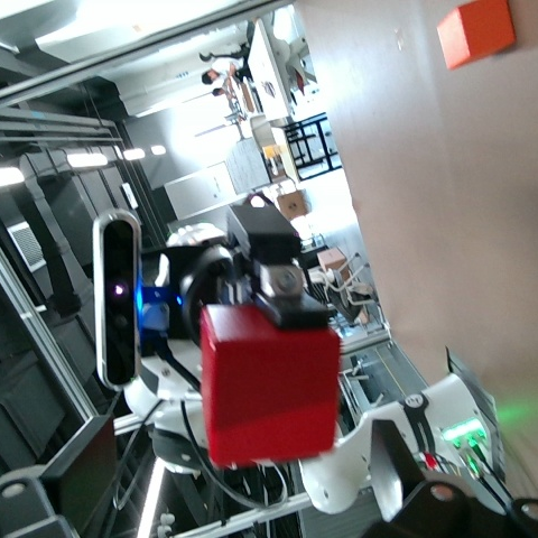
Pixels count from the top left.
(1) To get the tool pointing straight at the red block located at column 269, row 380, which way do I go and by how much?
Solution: 0.008 meters to the right, 0.024 meters up
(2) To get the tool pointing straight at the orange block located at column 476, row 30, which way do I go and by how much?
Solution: 0.206 meters to the right, 0.259 meters up
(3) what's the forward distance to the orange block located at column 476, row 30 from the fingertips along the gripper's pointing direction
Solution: ~0.278 meters
